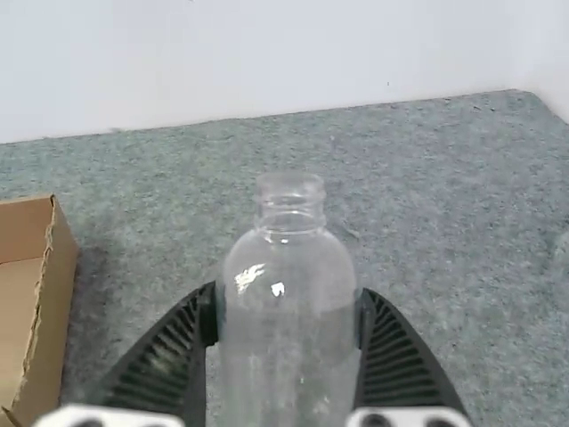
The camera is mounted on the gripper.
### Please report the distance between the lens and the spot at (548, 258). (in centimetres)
29.5

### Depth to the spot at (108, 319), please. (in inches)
10.1

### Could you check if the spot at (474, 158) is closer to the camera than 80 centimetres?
yep

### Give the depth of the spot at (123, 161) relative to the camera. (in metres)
0.376

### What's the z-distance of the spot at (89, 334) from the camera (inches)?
9.8

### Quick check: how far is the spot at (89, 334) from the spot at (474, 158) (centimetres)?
35.7

